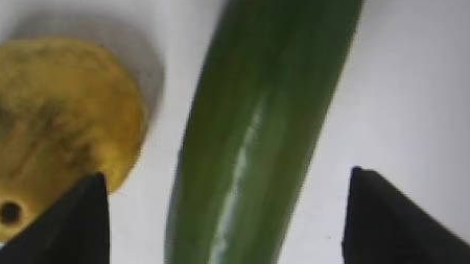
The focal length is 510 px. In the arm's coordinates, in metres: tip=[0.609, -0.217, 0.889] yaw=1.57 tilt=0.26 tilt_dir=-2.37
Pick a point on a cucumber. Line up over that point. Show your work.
Cucumber: pixel (271, 103)
Spot straight below the gripper: (253, 131)
Error right in the picture: about 0.006 m
Error up in the picture: about 0.009 m
Picture right, in the arm's axes = (cos(yaw), sin(yaw)) = (cos(1.57), sin(1.57)) = (0.001, 1.000)
Picture up, in the arm's axes = (-sin(yaw), cos(yaw)) = (-1.000, 0.001)
Move = error right * picture right + error up * picture up = 0.006 * (0.001, 1.000) + 0.009 * (-1.000, 0.001) = (-0.009, 0.006) m
Goal = tip + move = (0.609, -0.217) + (-0.009, 0.006) = (0.600, -0.211) m
Length of the move = sqrt((-0.009)^2 + 0.006^2) = 0.011 m
Lined up already (within 0.02 m)? 0.011 < 0.02, so yes
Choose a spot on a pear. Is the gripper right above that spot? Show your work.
Pear: pixel (42, 129)
Spot straight below the gripper: (253, 131)
Error right in the picture: about -0.064 m
Error up in the picture: about 0.005 m
Picture right, in the arm's axes = (cos(yaw), sin(yaw)) = (cos(1.57), sin(1.57)) = (0.001, 1.000)
Picture up, in the arm's axes = (-sin(yaw), cos(yaw)) = (-1.000, 0.001)
Move = error right * picture right + error up * picture up = -0.064 * (0.001, 1.000) + 0.005 * (-1.000, 0.001) = (-0.005, -0.064) m
Goal = tip + move = (0.609, -0.217) + (-0.005, -0.064) = (0.604, -0.281) m
Length of the move = sqrt((-0.005)^2 + (-0.064)^2) = 0.064 m
Lined up (within 0.02 m)? 0.064 >= 0.02, so no
